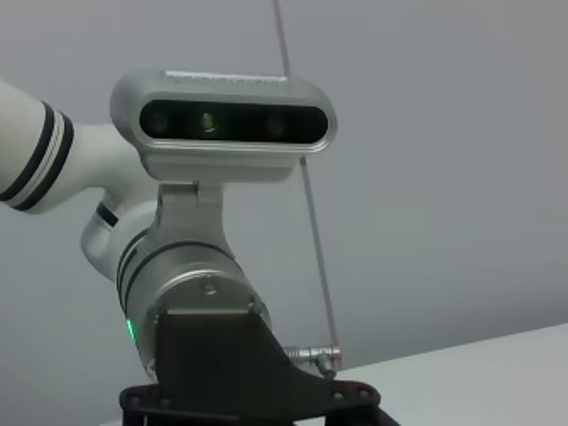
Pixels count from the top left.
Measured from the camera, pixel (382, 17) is 87.1 centimetres away.
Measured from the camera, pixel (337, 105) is 87.5 centimetres away.
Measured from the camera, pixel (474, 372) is 78.4 centimetres away.
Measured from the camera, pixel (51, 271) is 82.1 centimetres away.
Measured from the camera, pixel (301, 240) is 88.7 centimetres away.
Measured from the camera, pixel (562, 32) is 89.2 centimetres away.
